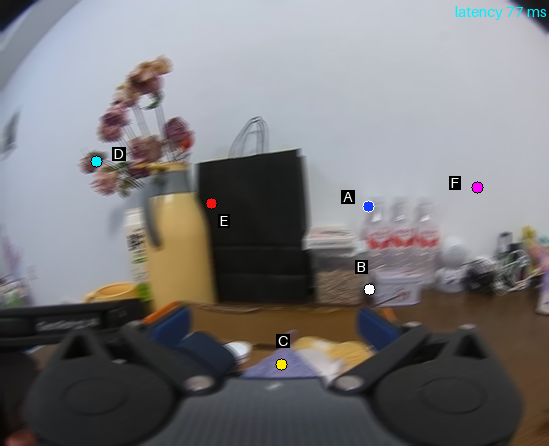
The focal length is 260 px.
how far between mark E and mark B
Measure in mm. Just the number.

407

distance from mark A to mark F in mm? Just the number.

330

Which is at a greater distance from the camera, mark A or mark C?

mark A

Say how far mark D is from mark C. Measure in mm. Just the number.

701

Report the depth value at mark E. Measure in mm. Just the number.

576

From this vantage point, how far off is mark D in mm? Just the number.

553

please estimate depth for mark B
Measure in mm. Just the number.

528

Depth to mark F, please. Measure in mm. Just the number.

514

